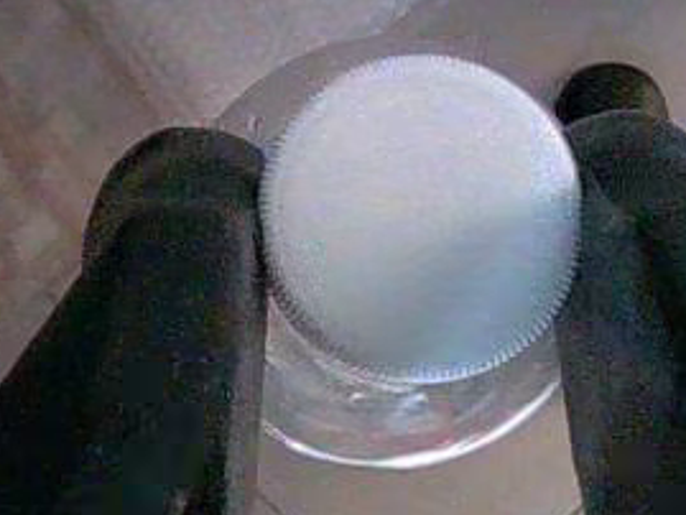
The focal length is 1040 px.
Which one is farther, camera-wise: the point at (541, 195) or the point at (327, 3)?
the point at (327, 3)
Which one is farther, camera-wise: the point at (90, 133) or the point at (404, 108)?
the point at (90, 133)
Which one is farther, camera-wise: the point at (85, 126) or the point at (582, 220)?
the point at (85, 126)
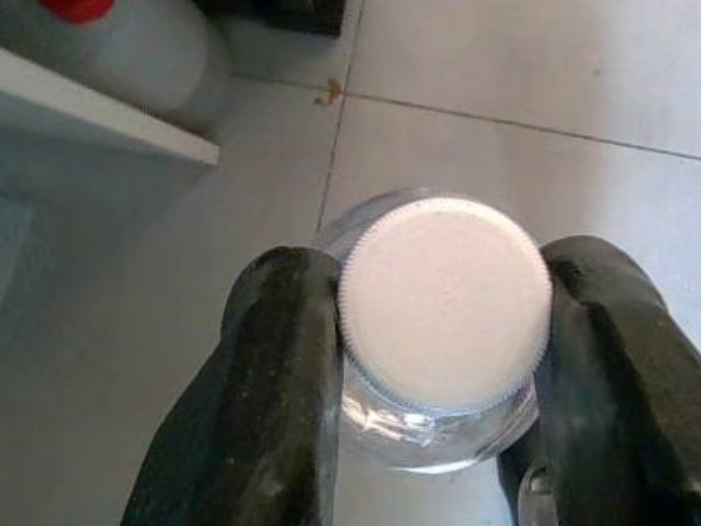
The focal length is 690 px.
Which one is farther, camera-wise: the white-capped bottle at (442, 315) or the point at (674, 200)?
the point at (674, 200)
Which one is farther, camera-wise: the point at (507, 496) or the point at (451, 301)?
the point at (507, 496)
